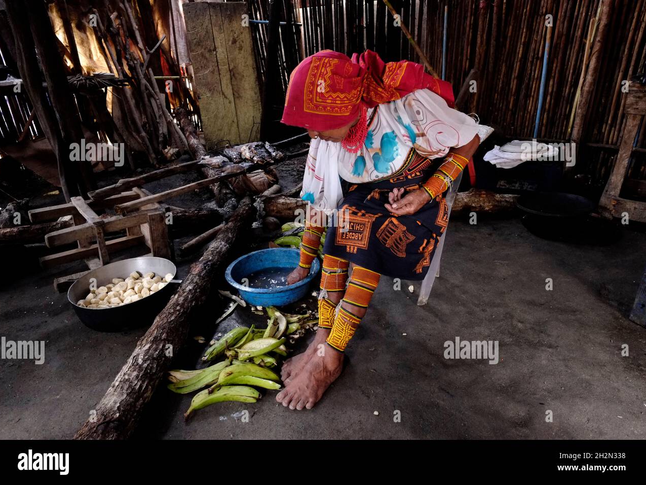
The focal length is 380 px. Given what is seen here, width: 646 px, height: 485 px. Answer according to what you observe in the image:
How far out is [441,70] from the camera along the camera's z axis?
5.26 metres

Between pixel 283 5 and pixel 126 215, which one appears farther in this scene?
pixel 283 5

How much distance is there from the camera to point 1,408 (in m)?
2.14

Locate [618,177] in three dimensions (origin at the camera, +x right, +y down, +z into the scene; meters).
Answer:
(3.02, -0.66, 3.87)

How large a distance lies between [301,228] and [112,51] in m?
5.71

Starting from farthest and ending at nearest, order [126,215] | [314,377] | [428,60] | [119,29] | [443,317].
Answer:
[119,29]
[428,60]
[126,215]
[443,317]
[314,377]

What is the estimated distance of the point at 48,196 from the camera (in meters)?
5.48

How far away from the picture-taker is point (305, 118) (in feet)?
5.54

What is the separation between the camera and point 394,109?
1.92 metres

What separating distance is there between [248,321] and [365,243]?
125 cm

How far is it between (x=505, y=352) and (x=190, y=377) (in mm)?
1945

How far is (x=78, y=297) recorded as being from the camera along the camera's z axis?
2.74 meters

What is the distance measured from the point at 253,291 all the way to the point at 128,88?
593cm

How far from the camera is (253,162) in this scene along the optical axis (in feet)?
12.8

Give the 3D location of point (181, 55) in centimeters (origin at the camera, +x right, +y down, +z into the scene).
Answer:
(-324, -427, 863)

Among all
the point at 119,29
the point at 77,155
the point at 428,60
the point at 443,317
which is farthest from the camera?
the point at 119,29

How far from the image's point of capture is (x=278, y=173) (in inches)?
243

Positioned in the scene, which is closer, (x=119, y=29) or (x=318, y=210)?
(x=318, y=210)

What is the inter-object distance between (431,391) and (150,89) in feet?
23.2

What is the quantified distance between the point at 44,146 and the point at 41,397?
4174 mm

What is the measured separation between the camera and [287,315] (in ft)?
9.09

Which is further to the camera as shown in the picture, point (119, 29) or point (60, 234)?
point (119, 29)

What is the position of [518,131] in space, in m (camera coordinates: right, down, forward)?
(2.49, -1.41, 4.82)
